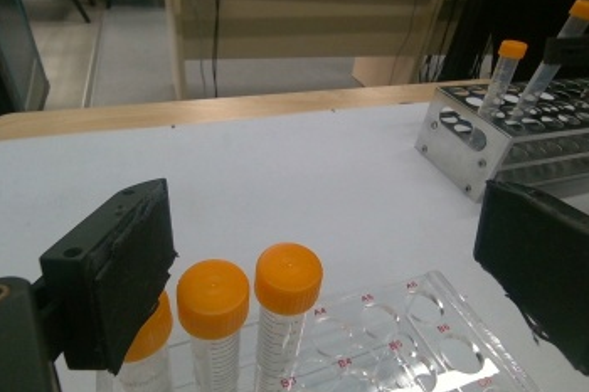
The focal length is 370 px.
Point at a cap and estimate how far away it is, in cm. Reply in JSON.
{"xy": [290, 271], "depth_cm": 11.1}
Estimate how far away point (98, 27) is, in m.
2.851
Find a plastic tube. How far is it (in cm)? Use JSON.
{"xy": [212, 286], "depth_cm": 10.3}
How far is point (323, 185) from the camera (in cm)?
34.7
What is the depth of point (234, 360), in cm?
11.9
